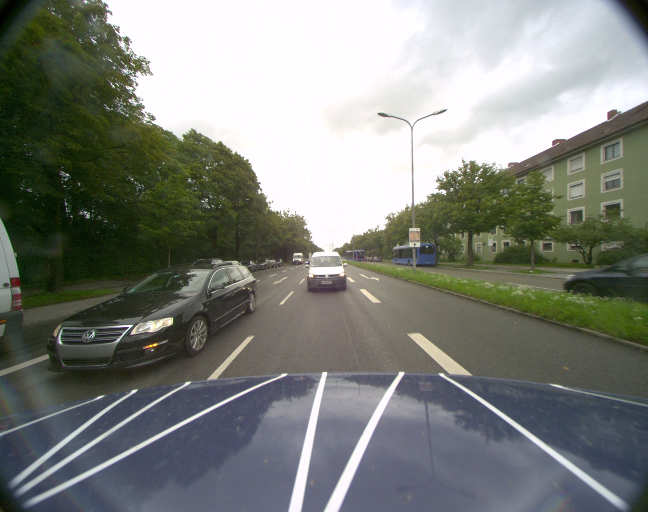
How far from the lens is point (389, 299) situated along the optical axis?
8444 millimetres

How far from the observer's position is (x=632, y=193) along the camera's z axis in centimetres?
2067

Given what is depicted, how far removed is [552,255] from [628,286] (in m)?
30.8

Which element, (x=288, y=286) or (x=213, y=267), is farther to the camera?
(x=213, y=267)

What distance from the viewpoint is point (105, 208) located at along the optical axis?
1372 centimetres

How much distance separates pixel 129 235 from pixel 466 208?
3521 centimetres

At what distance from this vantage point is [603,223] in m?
19.3

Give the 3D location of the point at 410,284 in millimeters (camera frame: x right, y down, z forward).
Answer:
(4474, 1340, 11920)

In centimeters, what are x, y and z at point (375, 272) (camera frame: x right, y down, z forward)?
(454, 127, 2077)

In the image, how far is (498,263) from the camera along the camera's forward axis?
29382mm

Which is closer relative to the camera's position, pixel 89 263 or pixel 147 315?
pixel 147 315

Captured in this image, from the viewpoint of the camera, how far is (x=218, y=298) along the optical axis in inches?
171

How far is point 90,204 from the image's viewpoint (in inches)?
512

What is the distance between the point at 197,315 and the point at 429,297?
7679 millimetres

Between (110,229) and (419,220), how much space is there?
33396 mm

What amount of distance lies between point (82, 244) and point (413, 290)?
867 inches

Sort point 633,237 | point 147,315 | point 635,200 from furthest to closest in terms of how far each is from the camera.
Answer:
point 635,200 → point 633,237 → point 147,315

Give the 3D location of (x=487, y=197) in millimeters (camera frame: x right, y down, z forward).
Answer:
(16133, -6047, 22603)

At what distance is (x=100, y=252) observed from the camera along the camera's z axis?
1782 cm

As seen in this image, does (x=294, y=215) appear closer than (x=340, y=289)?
No

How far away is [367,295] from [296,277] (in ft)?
34.0

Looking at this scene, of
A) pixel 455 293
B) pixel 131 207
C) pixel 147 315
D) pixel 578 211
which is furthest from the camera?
pixel 578 211

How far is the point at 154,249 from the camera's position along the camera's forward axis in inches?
905
